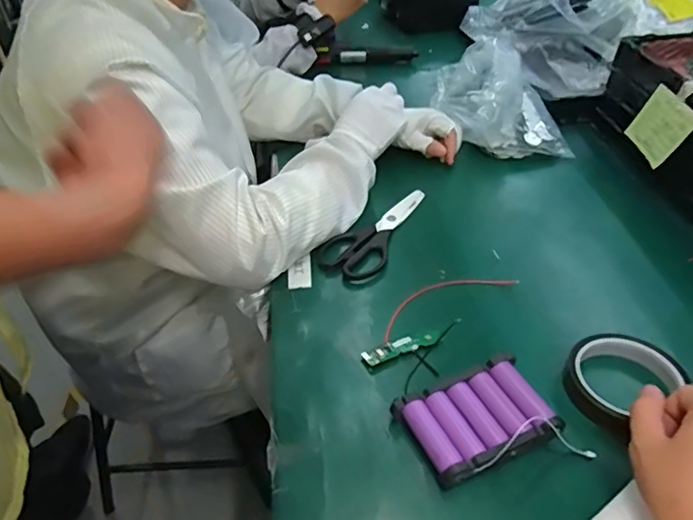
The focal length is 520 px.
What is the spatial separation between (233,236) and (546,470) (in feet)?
1.149

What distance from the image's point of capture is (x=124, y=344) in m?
0.761

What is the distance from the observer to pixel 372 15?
1.468 metres

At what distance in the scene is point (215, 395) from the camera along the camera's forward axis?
86.7 centimetres

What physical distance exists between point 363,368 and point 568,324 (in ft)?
0.683

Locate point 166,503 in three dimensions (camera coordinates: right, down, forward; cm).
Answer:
(-41.7, 56.6, 118.2)

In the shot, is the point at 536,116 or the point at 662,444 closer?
the point at 662,444

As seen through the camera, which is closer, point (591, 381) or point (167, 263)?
point (591, 381)

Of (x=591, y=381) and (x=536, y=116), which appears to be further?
(x=536, y=116)

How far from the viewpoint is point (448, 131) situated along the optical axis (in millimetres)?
761

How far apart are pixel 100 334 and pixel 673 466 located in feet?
2.280

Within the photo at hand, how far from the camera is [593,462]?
434 millimetres

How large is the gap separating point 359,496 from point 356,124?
50.0 centimetres

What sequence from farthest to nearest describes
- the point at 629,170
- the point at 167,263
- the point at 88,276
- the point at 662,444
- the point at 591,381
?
the point at 629,170, the point at 88,276, the point at 167,263, the point at 591,381, the point at 662,444

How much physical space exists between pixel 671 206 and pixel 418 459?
0.506 metres

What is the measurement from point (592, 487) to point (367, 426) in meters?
0.175

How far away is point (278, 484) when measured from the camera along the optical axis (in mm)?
416

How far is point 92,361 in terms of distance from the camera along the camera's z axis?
2.524ft

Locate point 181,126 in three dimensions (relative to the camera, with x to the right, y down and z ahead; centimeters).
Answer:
(-16.5, -13.4, 51.2)

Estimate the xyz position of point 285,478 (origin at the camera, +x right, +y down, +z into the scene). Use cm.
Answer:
(-5.0, 17.6, 41.9)

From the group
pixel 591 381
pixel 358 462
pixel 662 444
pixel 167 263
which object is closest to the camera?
pixel 662 444

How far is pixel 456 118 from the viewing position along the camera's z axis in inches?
30.54

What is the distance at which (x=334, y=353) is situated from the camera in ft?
1.692
